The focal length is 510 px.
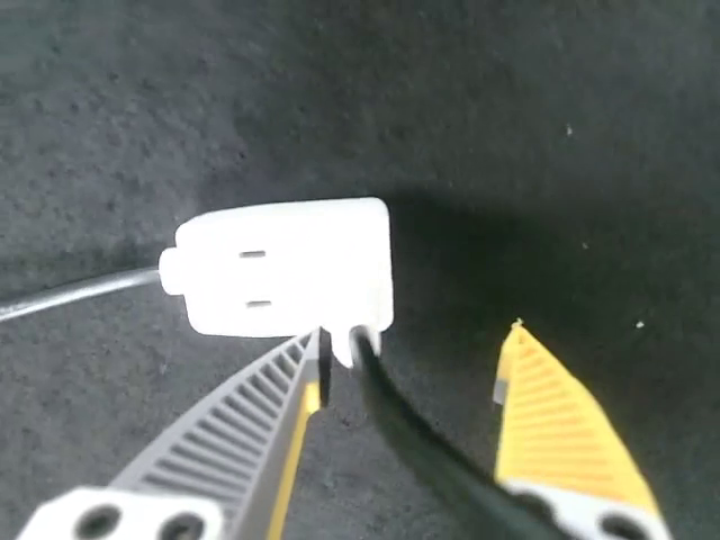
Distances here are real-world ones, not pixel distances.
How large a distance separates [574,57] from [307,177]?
0.069 meters

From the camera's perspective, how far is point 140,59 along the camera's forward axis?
0.416 ft

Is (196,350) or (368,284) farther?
(196,350)

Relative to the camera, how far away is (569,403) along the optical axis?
0.325ft

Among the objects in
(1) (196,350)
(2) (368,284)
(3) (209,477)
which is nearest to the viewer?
(3) (209,477)

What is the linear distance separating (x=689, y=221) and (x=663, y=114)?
0.027 meters

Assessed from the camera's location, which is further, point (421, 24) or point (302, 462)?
point (302, 462)

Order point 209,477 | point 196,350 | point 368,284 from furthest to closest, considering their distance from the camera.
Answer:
point 196,350, point 368,284, point 209,477

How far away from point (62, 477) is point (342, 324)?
105mm

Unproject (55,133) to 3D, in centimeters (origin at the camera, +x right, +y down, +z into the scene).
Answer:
(-7.5, -3.4, 13.2)

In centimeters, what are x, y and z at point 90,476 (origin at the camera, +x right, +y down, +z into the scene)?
(-7.8, 6.4, 15.5)

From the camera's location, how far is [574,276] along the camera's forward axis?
13.2cm

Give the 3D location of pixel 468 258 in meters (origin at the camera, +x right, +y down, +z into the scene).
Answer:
(0.032, -0.001, 0.133)

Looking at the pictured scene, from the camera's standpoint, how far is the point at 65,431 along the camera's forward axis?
0.501ft

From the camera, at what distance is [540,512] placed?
7.2 centimetres

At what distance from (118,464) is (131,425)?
1.4 centimetres

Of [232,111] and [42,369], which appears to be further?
[42,369]

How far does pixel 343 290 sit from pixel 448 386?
1.76 inches

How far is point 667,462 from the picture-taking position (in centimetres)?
14.2

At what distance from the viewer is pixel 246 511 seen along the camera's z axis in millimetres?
76

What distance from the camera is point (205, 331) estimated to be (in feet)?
0.424

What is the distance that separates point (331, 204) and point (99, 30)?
7.1 cm

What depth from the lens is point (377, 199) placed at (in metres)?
0.125
